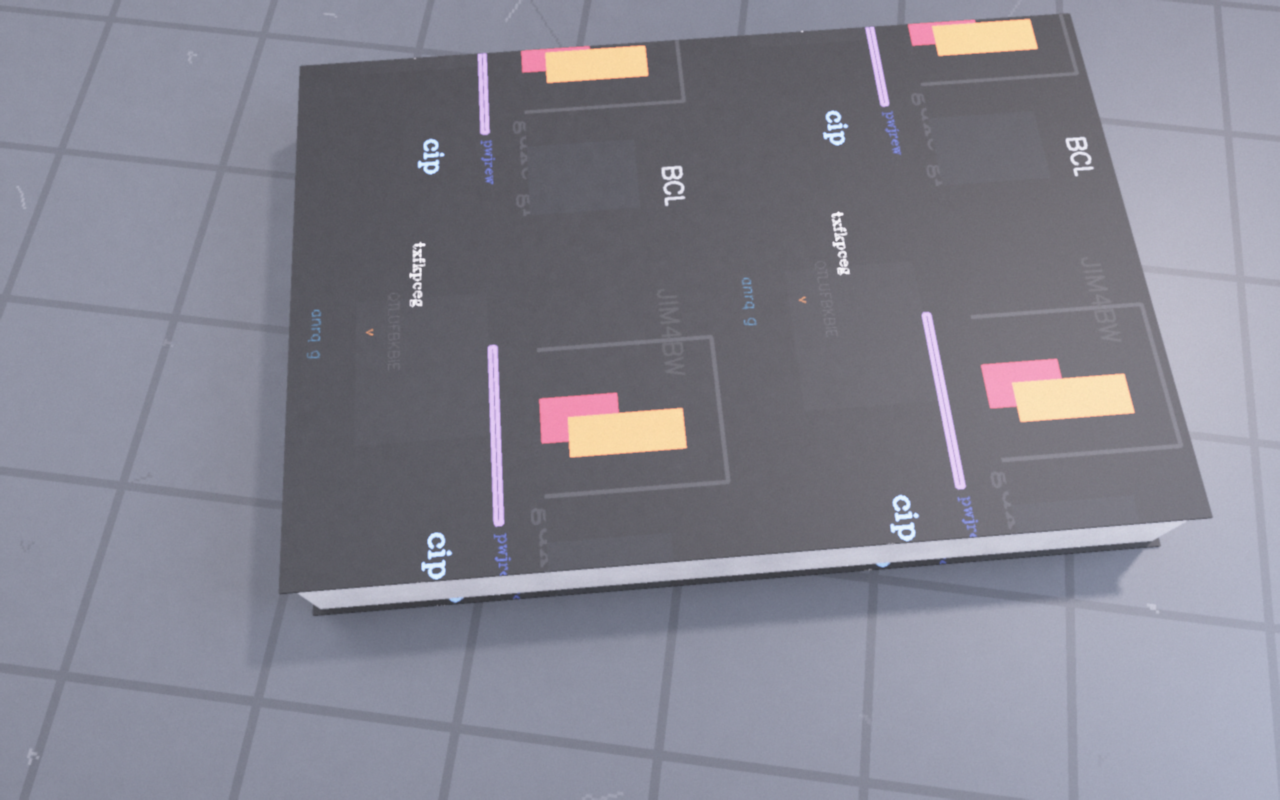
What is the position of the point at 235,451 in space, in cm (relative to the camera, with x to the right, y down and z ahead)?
(-11.0, 1.4, 29.6)

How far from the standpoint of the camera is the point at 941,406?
10.61 inches

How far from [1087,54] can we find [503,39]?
0.185 meters

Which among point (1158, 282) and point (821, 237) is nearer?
point (821, 237)

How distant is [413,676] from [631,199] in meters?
0.136

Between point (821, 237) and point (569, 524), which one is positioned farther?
point (821, 237)

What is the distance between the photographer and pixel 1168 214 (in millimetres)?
323

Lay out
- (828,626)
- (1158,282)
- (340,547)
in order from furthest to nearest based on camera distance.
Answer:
(1158,282)
(828,626)
(340,547)

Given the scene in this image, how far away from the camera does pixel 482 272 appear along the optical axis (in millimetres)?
284

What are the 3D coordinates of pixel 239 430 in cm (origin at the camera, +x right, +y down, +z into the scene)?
(-11.0, 0.8, 29.9)

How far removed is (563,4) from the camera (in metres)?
0.352

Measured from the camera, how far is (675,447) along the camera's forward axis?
266 mm

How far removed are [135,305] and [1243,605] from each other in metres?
0.312

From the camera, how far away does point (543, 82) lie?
306mm

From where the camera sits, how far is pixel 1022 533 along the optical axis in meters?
0.258

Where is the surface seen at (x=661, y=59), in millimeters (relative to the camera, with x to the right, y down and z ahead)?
(6, -96, 308)

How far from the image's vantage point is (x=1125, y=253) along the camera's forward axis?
0.285 m

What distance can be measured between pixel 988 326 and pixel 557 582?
5.01 inches

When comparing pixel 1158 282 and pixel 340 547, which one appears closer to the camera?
pixel 340 547

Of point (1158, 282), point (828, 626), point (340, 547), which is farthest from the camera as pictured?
point (1158, 282)

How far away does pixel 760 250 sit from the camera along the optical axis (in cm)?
28.6

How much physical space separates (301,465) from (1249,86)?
0.999ft

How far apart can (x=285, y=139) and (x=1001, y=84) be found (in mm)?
212
